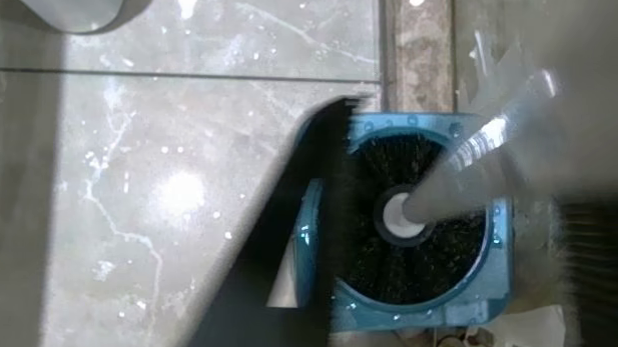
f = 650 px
How far away from the viewer does point column 79, row 245 sit?
=> 0.456 m
How far away from the viewer does point column 251, row 31 sit?
=> 0.470 m
How far away from the viewer does point column 231, row 102 sit?
=> 0.466 m
How far away from the viewer does point column 53, row 32 sit?
=> 0.457 m
How far away from the viewer does point column 79, row 46 sit?
=> 0.458 m
How far away from the viewer does point column 394, row 88 sit?
=> 0.439 m
Report the depth value at point column 423, row 259.
=> 0.300 m
